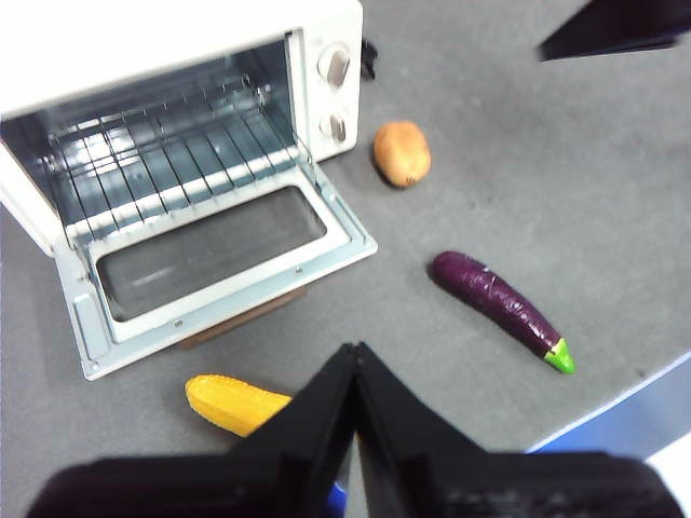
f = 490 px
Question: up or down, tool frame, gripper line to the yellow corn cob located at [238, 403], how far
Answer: That's 19.0 centimeters down, gripper frame.

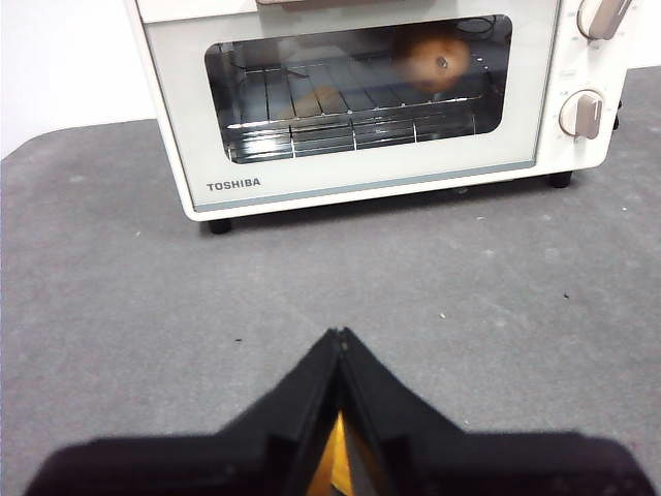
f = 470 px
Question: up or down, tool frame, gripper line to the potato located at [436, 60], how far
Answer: That's 7.9 centimeters up, gripper frame.

